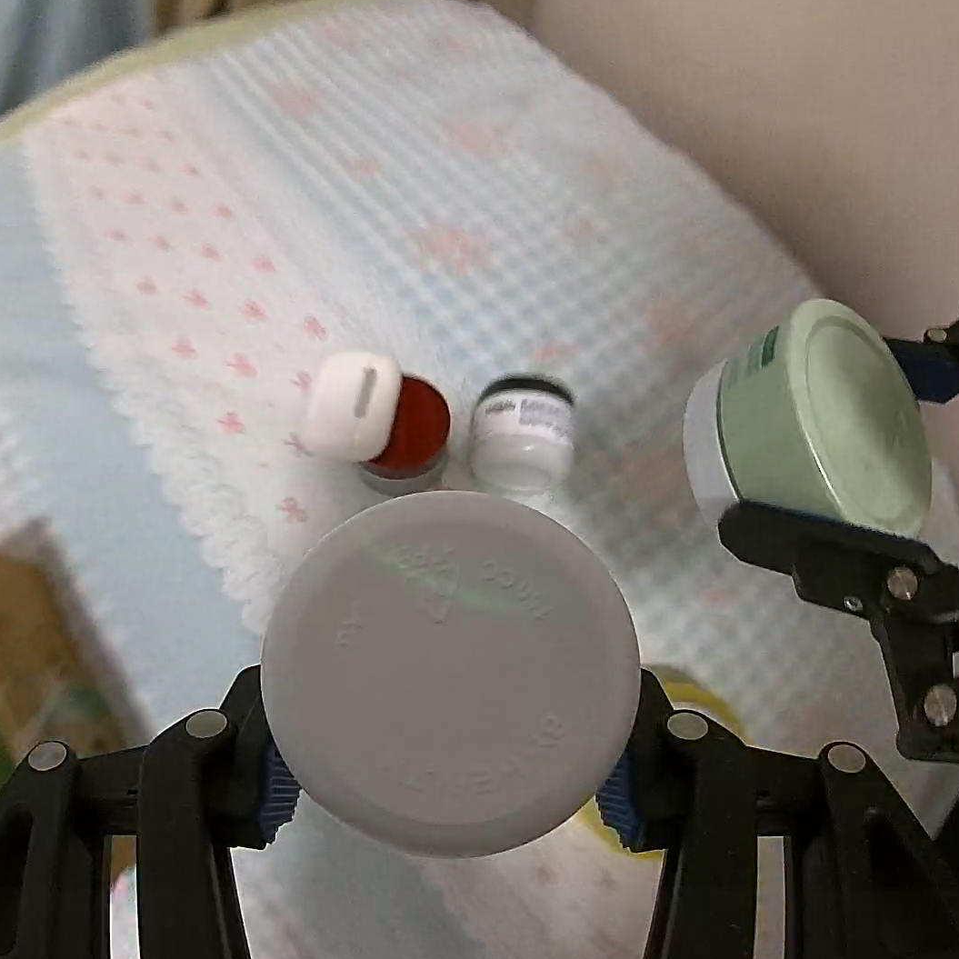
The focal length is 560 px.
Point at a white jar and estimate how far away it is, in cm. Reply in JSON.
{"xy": [526, 445], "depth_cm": 28.7}
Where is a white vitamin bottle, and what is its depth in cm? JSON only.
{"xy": [449, 677], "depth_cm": 7.6}
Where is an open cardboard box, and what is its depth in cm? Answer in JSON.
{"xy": [9, 626], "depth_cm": 19.8}
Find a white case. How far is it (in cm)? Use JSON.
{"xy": [355, 406], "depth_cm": 27.3}
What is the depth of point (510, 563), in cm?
8.3
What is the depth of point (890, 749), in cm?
29.2
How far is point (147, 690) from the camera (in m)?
0.267
